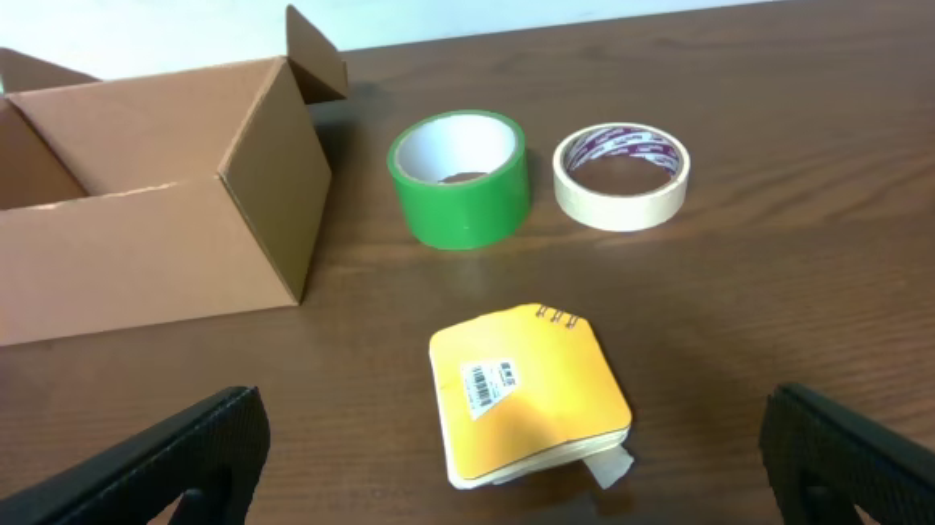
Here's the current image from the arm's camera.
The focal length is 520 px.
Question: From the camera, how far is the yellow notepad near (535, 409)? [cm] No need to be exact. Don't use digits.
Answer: Twenty-three centimetres.

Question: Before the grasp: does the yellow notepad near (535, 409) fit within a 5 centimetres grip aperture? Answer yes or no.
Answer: No.

